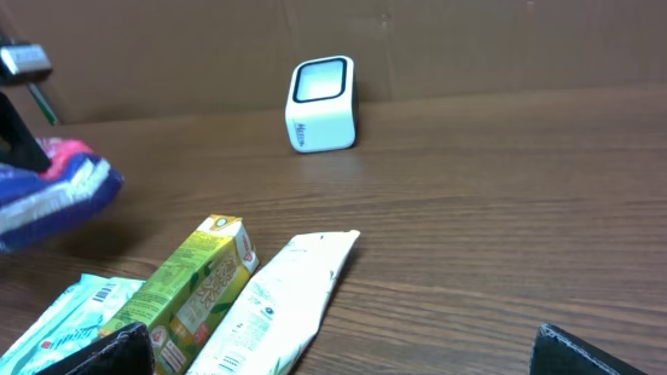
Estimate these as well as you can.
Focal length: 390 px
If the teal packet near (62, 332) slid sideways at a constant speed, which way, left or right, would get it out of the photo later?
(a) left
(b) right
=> b
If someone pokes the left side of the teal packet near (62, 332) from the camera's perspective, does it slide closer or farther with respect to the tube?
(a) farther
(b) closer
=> b
